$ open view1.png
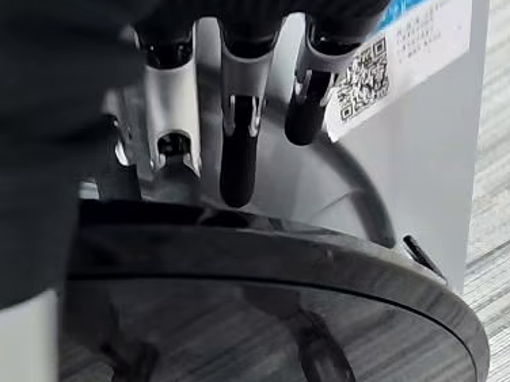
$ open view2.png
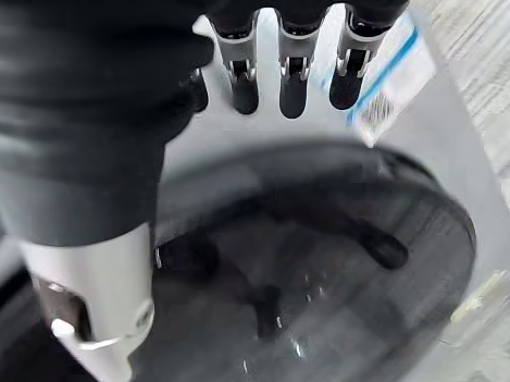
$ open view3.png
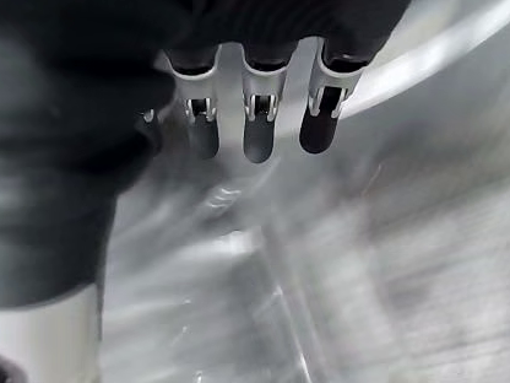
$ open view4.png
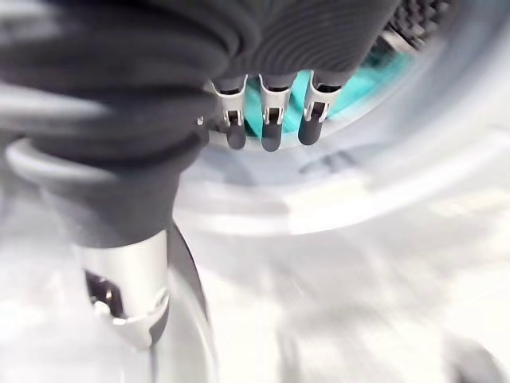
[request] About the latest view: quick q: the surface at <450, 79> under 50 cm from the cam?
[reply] Yep.
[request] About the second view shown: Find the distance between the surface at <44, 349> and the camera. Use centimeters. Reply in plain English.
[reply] Depth: 18.9 cm.
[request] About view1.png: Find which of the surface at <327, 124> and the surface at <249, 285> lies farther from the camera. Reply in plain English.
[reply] Probably the surface at <327, 124>.
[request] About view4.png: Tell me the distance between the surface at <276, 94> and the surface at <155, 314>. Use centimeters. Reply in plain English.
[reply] Estimated: 12.7 cm.
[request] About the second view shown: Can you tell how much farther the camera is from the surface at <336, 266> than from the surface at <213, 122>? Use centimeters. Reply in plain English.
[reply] Depth difference is 6.5 cm.
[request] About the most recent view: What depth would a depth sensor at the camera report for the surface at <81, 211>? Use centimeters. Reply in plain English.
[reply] 5.9 cm, roughly.
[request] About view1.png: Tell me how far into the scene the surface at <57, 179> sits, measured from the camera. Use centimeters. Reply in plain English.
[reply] 5.9 cm.
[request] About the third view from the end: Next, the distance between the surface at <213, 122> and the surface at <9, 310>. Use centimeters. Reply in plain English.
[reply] Best guess: 14.1 cm.
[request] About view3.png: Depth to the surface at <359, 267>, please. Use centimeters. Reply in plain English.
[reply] Depth: 59.9 cm.
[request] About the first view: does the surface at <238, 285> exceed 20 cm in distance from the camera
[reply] Nope.
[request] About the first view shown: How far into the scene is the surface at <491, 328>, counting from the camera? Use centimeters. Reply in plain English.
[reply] Roughly 59.8 cm from the viewpoint.
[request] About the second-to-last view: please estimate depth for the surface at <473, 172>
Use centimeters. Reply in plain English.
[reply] Roughly 56.0 cm from the viewpoint.
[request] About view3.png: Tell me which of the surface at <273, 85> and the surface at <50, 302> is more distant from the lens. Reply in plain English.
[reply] The surface at <273, 85> is the more distant one.
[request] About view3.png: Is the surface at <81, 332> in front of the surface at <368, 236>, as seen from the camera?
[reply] Yep.
